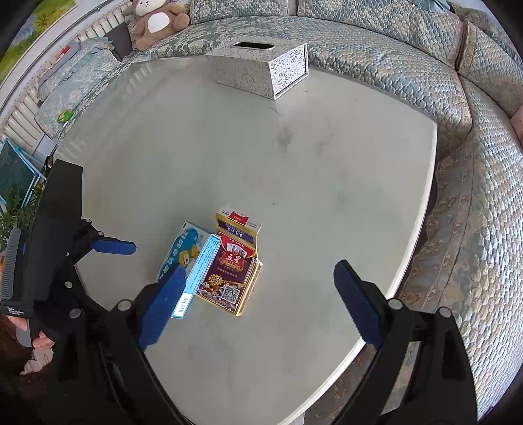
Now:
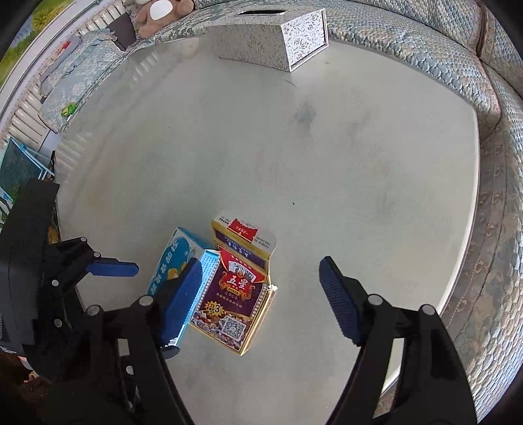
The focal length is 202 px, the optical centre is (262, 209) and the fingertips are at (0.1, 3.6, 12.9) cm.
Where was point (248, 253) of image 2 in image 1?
[242, 234]
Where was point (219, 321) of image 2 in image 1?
[219, 289]
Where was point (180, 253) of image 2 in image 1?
[190, 239]
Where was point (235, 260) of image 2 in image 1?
[232, 241]
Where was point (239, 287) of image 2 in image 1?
[235, 262]
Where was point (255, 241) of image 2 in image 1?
[247, 224]
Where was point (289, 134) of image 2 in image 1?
[271, 151]
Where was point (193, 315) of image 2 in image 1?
[198, 287]
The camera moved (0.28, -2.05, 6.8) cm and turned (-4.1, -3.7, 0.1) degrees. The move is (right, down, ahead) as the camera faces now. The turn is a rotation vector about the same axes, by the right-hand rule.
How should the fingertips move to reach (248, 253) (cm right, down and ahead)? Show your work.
Same point in image 1: (242, 234)
Lens distortion: small
With the camera's turn undone = (242, 234) rotated by (4.1, 3.7, -0.1) degrees = (255, 219)
Shift in y = 219 − 253 = -34 px
Pixels from centre = 219 − 209 = 10 px
Depth = (focal length × move down − pixels from centre × move ahead) ÷ shift = (202 × (-2.05) − 10 × 6.8) ÷ (-34) = (-414.1 − 68) ÷ (-34) = -482.1 ÷ (-34) = 14.2 cm
Right of the camera = (x − centre x) × depth ÷ focal length = (248 − 262) × 14.2 ÷ 202 = -1.0 cm
Down from the camera = (y − centre y) × depth ÷ focal length = (253 − 209) × 14.2 ÷ 202 = 3.1 cm
From the fingertips = (right, down, depth) − fingertips = (-1.0, 3.1, 14.2) − (0.1, 3.6, 12.9) = (-1.1, -0.5, 1.3) cm
Is that point where the fingertips would close? maybe
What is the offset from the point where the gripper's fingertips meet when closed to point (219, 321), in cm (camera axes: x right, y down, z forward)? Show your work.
Same point in image 1: (219, 289)
Lens distortion: too large to triangulate
Depth by eye ≈ 14.8 cm
Right of the camera ≈ -3.6 cm
Down from the camera ≈ 9.4 cm
From the fingertips = (right, down, depth) − fingertips = (-3.6, 9.4, 14.8) − (0.1, 3.6, 12.9) = (-3.7, 5.8, 1.9) cm
Is that point where the fingertips would close? no
